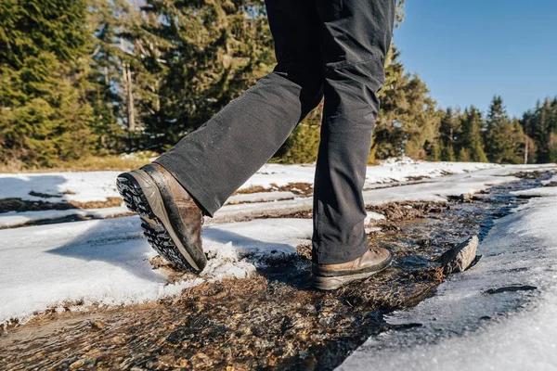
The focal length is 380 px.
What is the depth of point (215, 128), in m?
0.924
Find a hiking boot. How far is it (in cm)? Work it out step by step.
Pixel: (165, 215)
Edge pixels: (135, 170), (201, 270)
Apparent span = sqrt((201 - 135)^2 + (270 - 170)^2) = 120 px
Real span: about 26.9 cm
Distance from the camera = focal length * real span / apparent span = 380 * 26.9 / 120 = 85.2 cm
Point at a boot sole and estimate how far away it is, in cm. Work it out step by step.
Pixel: (154, 218)
Edge pixels: (125, 172), (196, 273)
Apparent span = sqrt((196 - 125)^2 + (273 - 172)^2) = 123 px
Real span: about 27.1 cm
Distance from the camera = focal length * real span / apparent span = 380 * 27.1 / 123 = 83.7 cm
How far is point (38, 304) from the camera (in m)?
0.851
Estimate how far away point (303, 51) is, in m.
1.021
